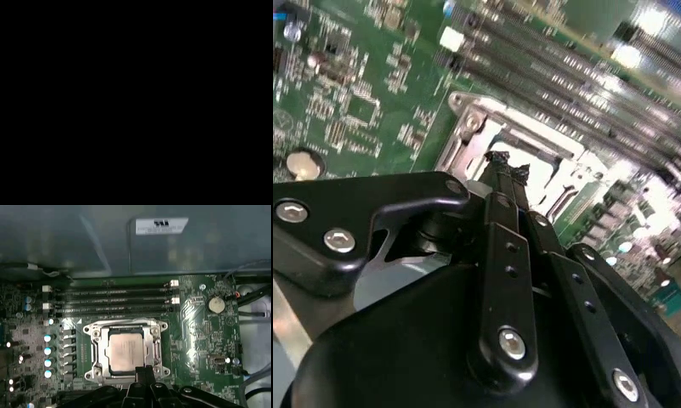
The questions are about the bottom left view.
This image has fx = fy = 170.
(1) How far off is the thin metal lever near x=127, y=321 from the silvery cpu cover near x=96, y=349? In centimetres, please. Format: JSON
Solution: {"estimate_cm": 4.9}
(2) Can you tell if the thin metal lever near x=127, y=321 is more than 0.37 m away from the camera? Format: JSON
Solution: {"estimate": false}
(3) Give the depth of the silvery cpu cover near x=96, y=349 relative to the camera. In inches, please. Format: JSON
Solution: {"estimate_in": 7.8}
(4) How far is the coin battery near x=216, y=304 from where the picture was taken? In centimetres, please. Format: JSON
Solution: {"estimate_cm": 20.4}
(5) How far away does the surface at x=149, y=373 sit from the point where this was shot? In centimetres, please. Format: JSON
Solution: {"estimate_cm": 13.8}
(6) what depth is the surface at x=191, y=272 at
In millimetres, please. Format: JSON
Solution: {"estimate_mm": 209}
